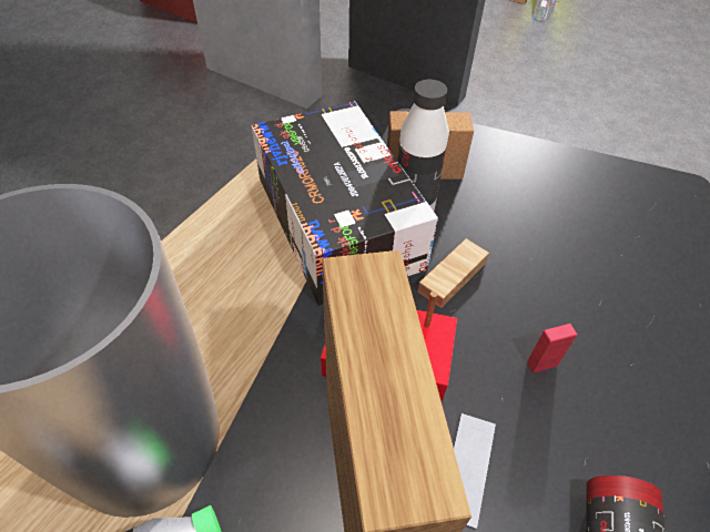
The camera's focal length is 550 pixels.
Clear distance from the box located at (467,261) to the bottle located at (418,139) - 5.7cm
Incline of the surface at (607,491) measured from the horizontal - 46 deg
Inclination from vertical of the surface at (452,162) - 0 deg
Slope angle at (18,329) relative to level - 89 deg
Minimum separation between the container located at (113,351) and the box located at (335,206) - 12.6cm
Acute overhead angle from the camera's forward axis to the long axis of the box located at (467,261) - 41 deg
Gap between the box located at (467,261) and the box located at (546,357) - 9.3cm
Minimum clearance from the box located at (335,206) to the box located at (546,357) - 13.4cm
